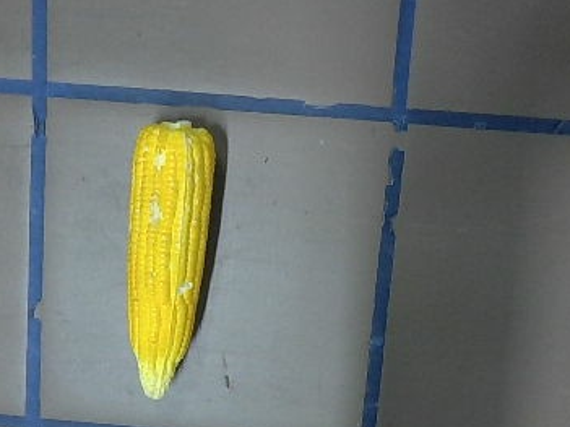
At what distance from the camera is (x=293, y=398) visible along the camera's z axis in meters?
0.522

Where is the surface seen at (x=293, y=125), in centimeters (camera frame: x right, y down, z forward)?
(0.5, -5.6, 49.0)

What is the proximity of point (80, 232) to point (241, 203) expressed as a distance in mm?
110

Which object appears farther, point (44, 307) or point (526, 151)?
point (44, 307)

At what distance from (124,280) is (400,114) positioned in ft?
0.701

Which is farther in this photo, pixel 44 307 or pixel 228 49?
pixel 44 307

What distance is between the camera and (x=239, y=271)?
50.9 centimetres

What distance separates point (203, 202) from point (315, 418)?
0.174 metres

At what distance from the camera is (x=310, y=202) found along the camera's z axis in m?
0.498

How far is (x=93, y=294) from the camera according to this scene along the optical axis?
20.33 inches

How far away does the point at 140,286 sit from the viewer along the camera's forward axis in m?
0.473

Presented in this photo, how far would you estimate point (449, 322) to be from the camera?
50.8 cm

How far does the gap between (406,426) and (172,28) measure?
1.013ft

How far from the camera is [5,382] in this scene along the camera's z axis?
529 millimetres

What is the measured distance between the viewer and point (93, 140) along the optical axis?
1.635 feet

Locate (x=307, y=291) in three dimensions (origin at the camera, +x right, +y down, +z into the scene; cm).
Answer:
(1.5, 5.2, 50.9)

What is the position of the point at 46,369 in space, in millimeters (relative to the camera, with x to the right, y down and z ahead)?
(-166, 109, 526)

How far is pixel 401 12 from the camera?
0.474 metres

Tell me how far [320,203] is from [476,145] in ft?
0.349

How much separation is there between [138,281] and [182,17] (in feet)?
0.551
